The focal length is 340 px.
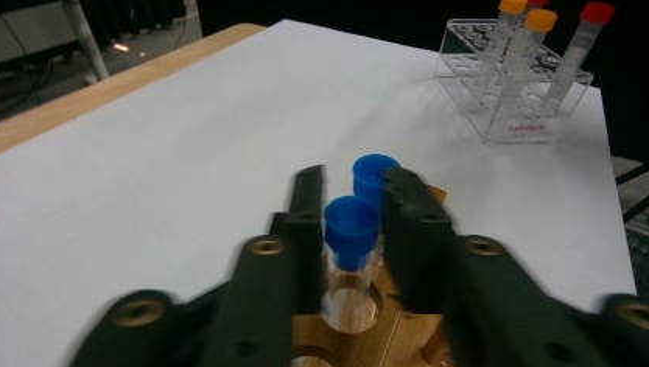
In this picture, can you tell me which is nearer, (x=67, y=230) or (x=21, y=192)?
(x=67, y=230)

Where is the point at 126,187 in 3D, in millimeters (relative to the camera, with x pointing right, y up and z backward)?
(-163, -3, -276)

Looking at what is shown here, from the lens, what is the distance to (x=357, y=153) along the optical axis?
1.066 ft

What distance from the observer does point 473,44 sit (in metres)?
0.376

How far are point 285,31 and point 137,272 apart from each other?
473 millimetres

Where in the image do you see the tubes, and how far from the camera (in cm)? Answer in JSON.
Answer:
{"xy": [350, 260], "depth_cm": 8.7}

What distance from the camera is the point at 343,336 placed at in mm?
104

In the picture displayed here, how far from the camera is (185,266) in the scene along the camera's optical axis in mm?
223

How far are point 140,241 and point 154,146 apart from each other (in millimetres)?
116

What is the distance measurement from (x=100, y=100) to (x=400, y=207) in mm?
461

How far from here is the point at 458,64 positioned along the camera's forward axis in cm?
42.0

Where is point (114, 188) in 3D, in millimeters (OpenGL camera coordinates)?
(-173, -5, -274)

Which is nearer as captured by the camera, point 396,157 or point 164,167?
point 164,167

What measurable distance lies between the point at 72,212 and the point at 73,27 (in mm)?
1615

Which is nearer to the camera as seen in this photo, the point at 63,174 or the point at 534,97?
the point at 63,174

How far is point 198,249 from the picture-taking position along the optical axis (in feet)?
0.766

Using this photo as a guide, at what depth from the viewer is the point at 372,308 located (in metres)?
0.106

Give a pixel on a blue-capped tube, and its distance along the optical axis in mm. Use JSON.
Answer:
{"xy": [350, 234], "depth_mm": 84}

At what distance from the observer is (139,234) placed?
241 mm
